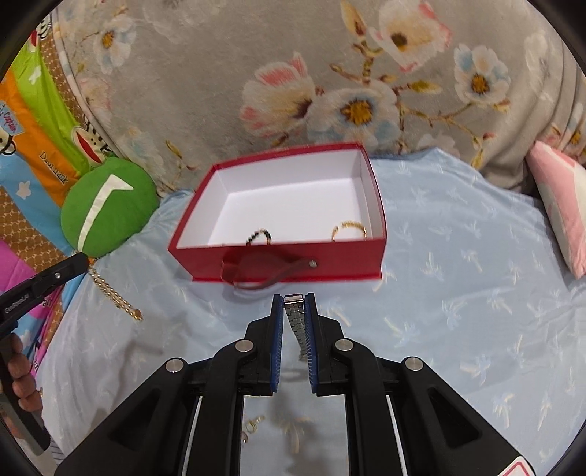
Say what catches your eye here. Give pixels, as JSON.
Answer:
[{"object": "silver watch band", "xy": [296, 318]}]

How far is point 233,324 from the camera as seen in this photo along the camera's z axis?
12.16 inches

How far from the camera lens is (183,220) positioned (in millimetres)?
371

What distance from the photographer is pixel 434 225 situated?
0.373 metres

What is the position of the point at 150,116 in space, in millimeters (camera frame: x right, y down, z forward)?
(-369, -334, 426)

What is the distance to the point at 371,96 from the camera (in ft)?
1.239

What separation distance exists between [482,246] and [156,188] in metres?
0.898

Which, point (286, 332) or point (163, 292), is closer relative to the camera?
point (286, 332)

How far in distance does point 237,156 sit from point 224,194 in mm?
119

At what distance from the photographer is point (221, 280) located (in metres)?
0.377

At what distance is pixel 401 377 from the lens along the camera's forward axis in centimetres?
6.3

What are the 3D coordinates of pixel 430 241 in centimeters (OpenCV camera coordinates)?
(24.1, -0.9, 35.3)

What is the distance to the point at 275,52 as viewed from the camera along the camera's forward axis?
0.315 meters

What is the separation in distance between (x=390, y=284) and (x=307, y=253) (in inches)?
5.31

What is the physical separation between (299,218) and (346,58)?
34.0 centimetres

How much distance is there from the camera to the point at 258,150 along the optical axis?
0.529 m

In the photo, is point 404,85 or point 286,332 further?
point 404,85

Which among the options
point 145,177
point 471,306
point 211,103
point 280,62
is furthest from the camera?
point 145,177
